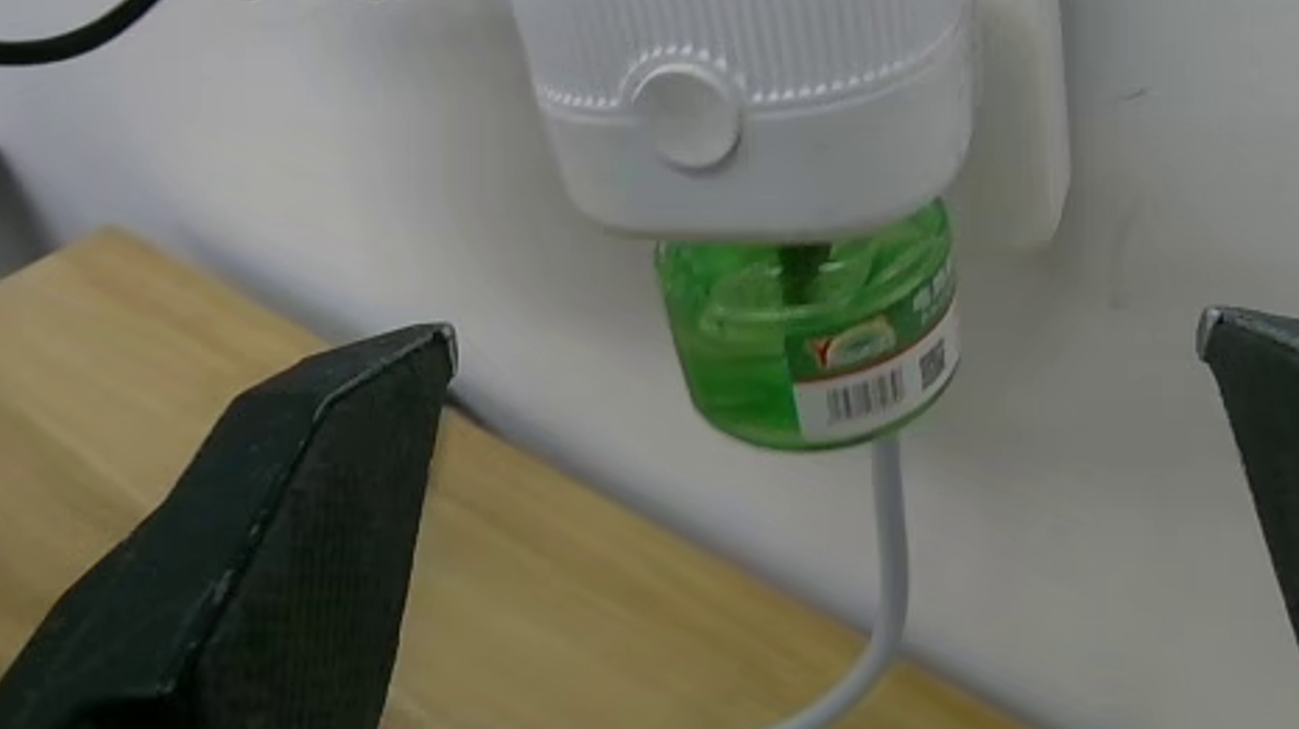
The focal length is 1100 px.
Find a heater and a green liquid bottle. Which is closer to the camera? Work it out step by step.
Heater: pixel (738, 15), depth ≈ 11.8 cm
Green liquid bottle: pixel (811, 322), depth ≈ 15.1 cm
Comparison: 11.8 < 15.1
Closer: heater
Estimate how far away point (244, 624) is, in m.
0.063
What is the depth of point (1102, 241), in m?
0.218
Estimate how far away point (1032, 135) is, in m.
0.198
